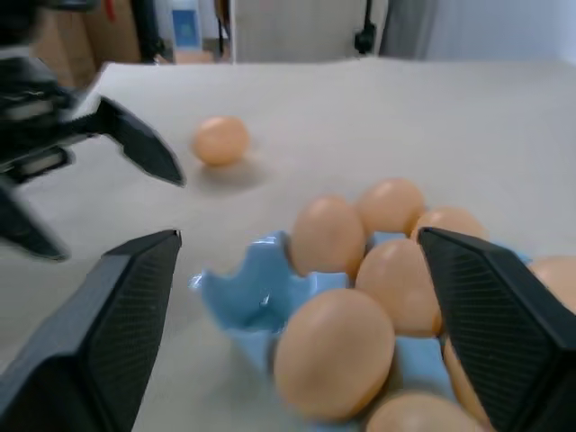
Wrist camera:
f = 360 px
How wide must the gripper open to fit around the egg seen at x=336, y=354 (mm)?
42
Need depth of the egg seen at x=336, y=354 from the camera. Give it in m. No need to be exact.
0.13
